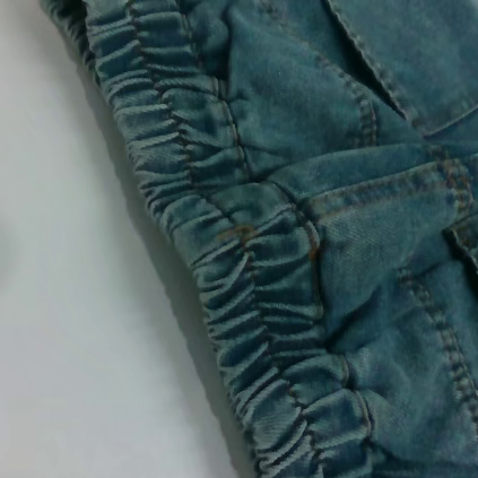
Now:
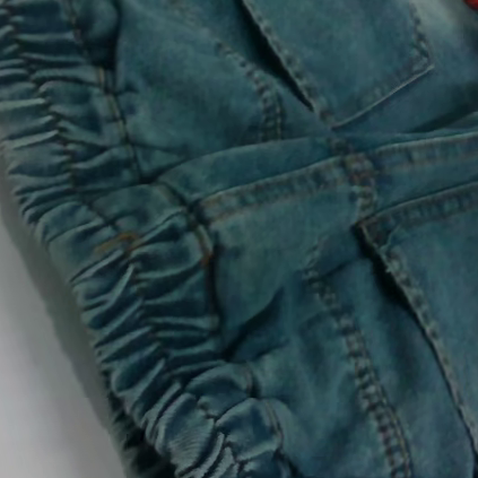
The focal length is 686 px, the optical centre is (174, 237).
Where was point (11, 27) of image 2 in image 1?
[138, 41]
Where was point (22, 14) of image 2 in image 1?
[147, 29]
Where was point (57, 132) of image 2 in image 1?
[178, 134]
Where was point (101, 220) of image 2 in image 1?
[219, 212]
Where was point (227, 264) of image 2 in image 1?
[333, 258]
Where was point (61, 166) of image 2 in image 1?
[181, 164]
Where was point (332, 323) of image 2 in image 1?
[427, 318]
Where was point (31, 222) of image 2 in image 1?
[156, 212]
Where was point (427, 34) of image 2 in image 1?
out of view
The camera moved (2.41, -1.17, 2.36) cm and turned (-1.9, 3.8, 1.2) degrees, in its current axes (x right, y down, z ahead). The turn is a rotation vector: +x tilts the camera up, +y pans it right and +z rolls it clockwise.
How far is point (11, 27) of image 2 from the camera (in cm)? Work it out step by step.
Match in image 1: (138, 41)
Lens distortion: small
Without the rotation = (138, 41) rotated by (1.9, -3.8, -1.2) degrees = (87, 16)
Shift in x = 87 - 11 = 76 px
Pixels from centre = 87 - 174 = -87 px
Depth = (focal length · move right - pixels from centre · move ahead) / shift = (686 · 2.41 - (-87) · 2.36) / 76 = (1653.26 - (-205.32)) / 76 = 1858.58 / 76 = 24.5 cm
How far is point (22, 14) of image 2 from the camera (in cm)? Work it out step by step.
Match in image 1: (147, 29)
Lens distortion: small
Without the rotation = (147, 29) rotated by (1.9, -3.8, -1.2) degrees = (96, 4)
Shift in x = 96 - 22 = 74 px
Pixels from centre = 96 - 174 = -78 px
Depth = (focal length · move right - pixels from centre · move ahead) / shift = (686 · 2.41 - (-78) · 2.36) / 74 = (1653.26 - (-184.08)) / 74 = 1837.34 / 74 = 24.8 cm
